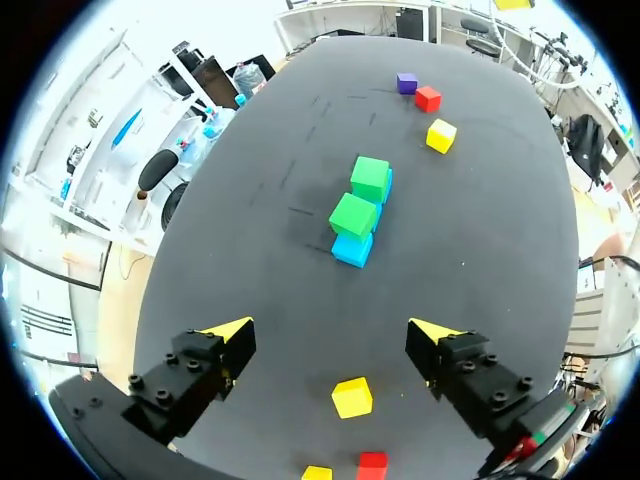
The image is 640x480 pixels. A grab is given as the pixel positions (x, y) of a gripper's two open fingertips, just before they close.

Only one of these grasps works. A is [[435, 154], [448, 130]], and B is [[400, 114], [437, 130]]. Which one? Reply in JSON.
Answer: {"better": "A", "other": "finger_hits_object"}

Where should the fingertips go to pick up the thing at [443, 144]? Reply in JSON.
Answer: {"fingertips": [[424, 131], [457, 150]]}

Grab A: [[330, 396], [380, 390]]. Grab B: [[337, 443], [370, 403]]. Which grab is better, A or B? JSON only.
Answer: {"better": "A", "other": "finger_hits_object"}

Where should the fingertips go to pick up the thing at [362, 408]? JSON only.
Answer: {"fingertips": [[329, 399], [379, 387]]}

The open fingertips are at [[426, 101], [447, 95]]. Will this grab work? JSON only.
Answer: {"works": false, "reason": "finger_hits_object"}

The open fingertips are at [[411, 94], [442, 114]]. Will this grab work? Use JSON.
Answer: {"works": true}

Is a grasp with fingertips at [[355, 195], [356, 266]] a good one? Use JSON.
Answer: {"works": false, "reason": "blocked"}

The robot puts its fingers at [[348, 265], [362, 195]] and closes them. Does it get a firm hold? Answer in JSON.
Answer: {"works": false, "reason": "blocked"}

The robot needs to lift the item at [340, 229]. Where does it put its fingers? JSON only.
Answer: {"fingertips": [[326, 226], [380, 242]]}

